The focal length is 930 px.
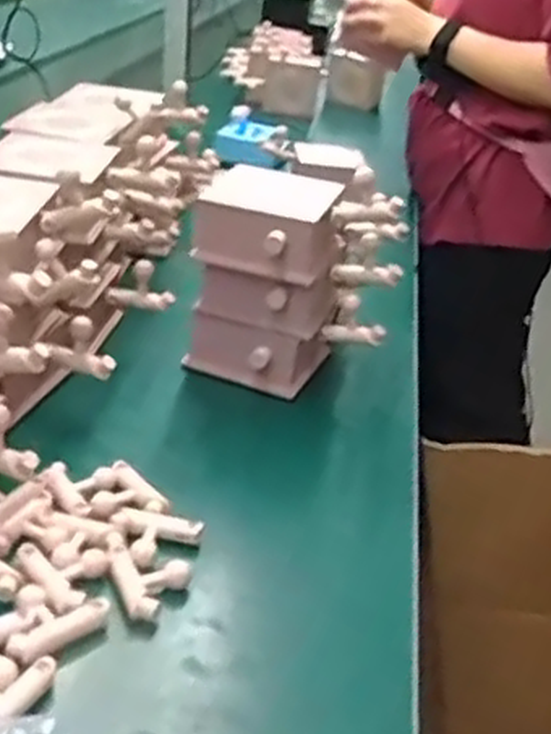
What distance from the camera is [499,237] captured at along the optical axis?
1348mm

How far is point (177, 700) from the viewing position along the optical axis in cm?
52.9

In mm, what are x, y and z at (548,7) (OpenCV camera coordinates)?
(340, -447, 1127)

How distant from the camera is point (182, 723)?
0.519 metres

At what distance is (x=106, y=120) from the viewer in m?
0.906

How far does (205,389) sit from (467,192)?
646 mm

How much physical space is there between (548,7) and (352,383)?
0.611 metres

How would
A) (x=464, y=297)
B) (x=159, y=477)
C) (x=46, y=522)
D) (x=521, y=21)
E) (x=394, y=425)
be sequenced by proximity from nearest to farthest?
(x=46, y=522)
(x=159, y=477)
(x=394, y=425)
(x=521, y=21)
(x=464, y=297)

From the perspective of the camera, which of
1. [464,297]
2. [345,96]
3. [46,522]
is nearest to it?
[46,522]

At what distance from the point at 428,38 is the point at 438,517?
65.3 centimetres

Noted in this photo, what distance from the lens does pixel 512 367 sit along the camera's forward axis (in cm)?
136.4

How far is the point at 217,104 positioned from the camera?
1602mm

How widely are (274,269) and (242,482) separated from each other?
0.568 feet

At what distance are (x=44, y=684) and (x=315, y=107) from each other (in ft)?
5.001

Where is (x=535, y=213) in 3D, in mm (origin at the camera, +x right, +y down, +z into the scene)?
(370, -220, 1319)

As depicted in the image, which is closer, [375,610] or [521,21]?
[375,610]

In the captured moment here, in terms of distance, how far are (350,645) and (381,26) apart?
0.906 m

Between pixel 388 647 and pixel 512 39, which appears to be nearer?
pixel 388 647

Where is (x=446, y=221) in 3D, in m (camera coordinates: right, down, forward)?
(0.245, -0.211, 1.329)

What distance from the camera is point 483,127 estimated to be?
1.266m

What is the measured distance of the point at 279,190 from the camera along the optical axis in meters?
0.826

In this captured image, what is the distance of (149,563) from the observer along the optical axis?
61.3 centimetres

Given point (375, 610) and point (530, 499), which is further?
point (530, 499)
